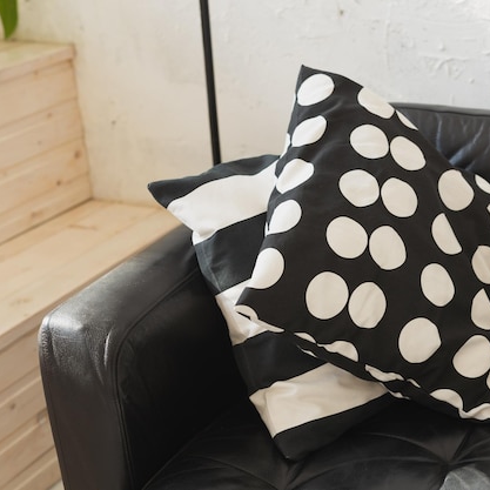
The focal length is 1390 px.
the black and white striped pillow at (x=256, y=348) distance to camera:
7 ft
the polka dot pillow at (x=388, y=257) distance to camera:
6 ft
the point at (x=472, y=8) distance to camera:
8 ft
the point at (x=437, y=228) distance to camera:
7 ft
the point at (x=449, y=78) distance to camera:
8 ft
